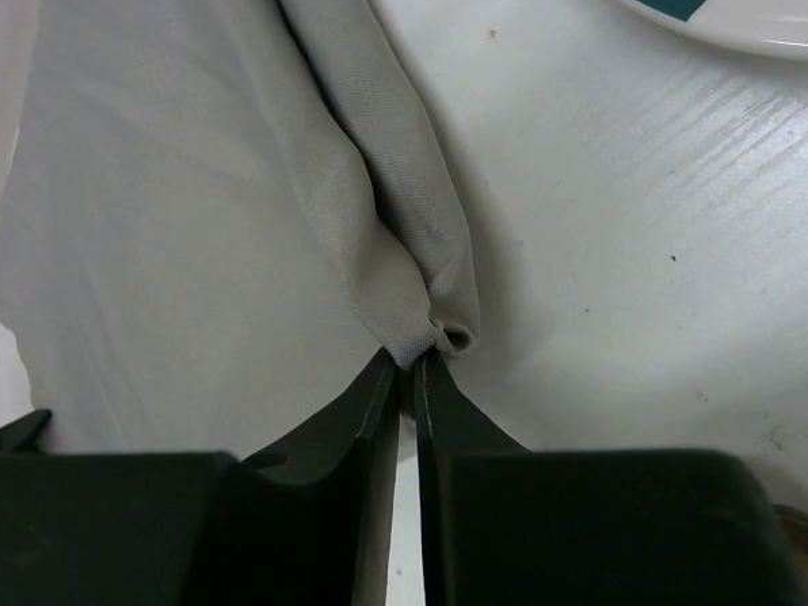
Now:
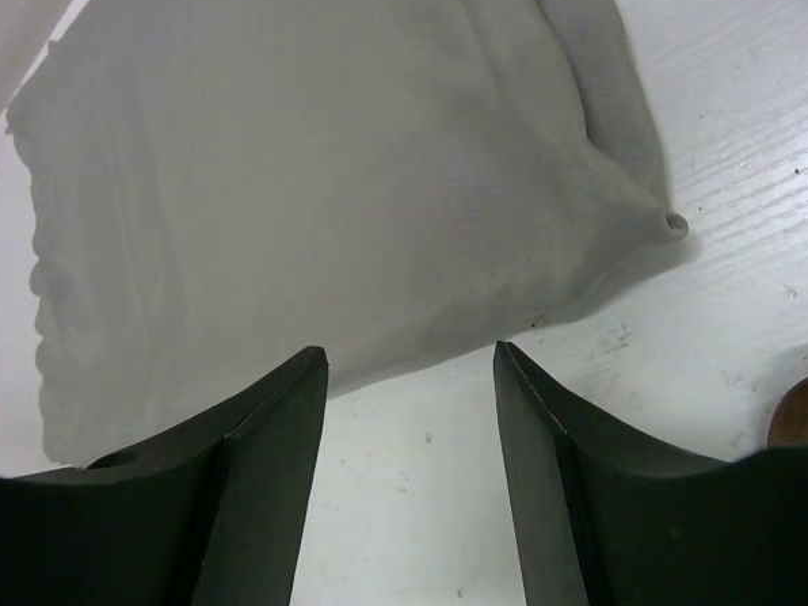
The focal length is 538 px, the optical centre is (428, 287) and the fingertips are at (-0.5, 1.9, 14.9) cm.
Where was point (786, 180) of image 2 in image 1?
[665, 269]
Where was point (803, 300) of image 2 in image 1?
[715, 404]
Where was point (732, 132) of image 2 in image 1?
[598, 219]
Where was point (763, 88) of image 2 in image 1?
[617, 166]
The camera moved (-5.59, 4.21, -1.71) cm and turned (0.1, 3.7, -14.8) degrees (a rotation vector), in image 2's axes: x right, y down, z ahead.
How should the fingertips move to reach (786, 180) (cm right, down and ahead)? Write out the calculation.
Match in image 1: (665, 269)
Lens distortion: small
Without the rotation = (665, 269) rotated by (-0.1, -3.7, 14.8) degrees = (622, 326)
Shift in x = 622 - 786 = -164 px
Pixels from centre = 622 - 428 = 194 px
Depth = (focal length * move right - pixels from centre * move ahead) / shift = (538 * (-5.59) - 194 * (-1.71)) / (-164) = (-3007.42 - (-331.74)) / (-164) = -2675.68 / (-164) = 16.3 cm
Right of the camera ~ 11.0 cm
Down from the camera ~ -3.3 cm
From the fingertips = (right, down, depth) - fingertips = (11.0, -3.3, 16.3) - (-0.5, 1.9, 14.9) = (11.5, -5.2, 1.4) cm
Between the fingers? no
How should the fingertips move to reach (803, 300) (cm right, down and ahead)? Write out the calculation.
Match in image 1: (715, 404)
Lens distortion: small
Without the rotation = (715, 404) rotated by (-0.1, -3.7, 14.8) degrees = (634, 465)
Shift in x = 634 - 803 = -169 px
Pixels from centre = 634 - 428 = 206 px
Depth = (focal length * move right - pixels from centre * move ahead) / shift = (538 * (-5.59) - 206 * (-1.71)) / (-169) = (-3007.42 - (-352.26)) / (-169) = -2655.16 / (-169) = 15.7 cm
Right of the camera ~ 11.1 cm
Down from the camera ~ 0.4 cm
From the fingertips = (right, down, depth) - fingertips = (11.1, 0.4, 15.7) - (-0.5, 1.9, 14.9) = (11.6, -1.5, 0.8) cm
Between the fingers? no
